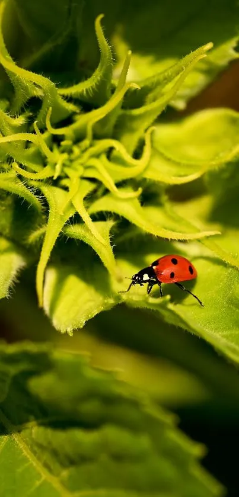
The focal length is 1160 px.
| distance from camera to the green leaf near (143, 218) (cm) | 14.0 |
| the surface at (119, 323) distance to camera (cm) | 18.6 |
| Euclidean the red ladybug shell near (174, 269)–the green leaf near (143, 218) (cm) | 0.9 |
| camera range to the red ladybug shell near (174, 269) (cm) | 14.6 |
| the curled tendril near (107, 179) distance from viewpoint (cm) | 14.1 |
| the surface at (52, 372) z-depth (cm) | 13.5 |
| the surface at (55, 22)–the curled tendril near (107, 179) distance (cm) | 2.5 |
